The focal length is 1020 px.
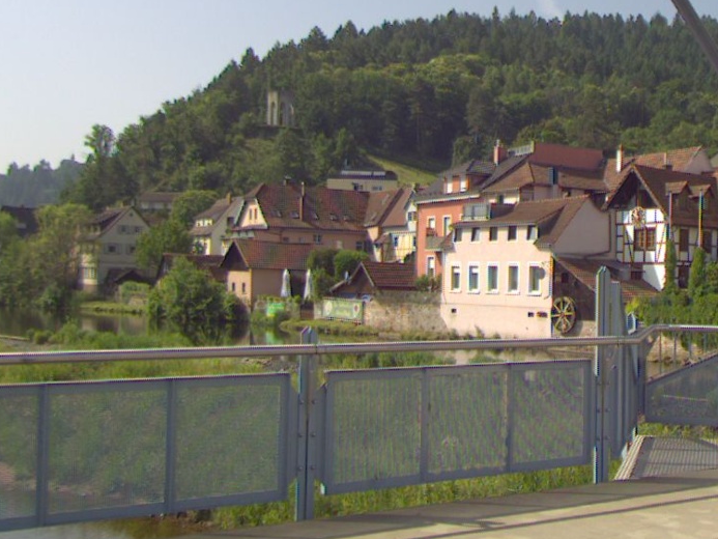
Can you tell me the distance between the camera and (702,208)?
7173 cm

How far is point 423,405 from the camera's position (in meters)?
6.55

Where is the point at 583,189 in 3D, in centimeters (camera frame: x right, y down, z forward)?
(1630, -553, 7179)

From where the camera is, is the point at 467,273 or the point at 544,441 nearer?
the point at 544,441

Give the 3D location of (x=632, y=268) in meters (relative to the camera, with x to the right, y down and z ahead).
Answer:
(19.86, -0.03, 71.65)

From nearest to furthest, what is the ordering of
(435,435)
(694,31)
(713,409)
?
(435,435)
(694,31)
(713,409)

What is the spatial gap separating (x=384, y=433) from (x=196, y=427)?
119 cm

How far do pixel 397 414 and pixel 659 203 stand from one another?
65938 mm

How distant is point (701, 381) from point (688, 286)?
2114 inches

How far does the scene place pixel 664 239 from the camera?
62065 mm

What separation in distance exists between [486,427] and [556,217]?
65.9 meters

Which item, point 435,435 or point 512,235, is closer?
point 435,435

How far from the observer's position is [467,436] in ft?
21.9

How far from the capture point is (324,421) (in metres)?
6.25

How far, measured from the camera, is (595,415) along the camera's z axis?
7.19 metres

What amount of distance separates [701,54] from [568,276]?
2426 inches

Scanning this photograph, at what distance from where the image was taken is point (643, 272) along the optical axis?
70.6 meters

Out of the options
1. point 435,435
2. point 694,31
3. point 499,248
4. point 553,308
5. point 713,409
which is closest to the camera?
point 435,435

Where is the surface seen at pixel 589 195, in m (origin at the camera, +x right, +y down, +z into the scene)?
(16.78, -5.12, 72.19)

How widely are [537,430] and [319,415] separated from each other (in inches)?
64.1

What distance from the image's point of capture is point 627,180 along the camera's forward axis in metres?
73.2

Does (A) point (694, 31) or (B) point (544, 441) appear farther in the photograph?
(A) point (694, 31)

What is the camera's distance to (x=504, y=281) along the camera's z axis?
2922 inches
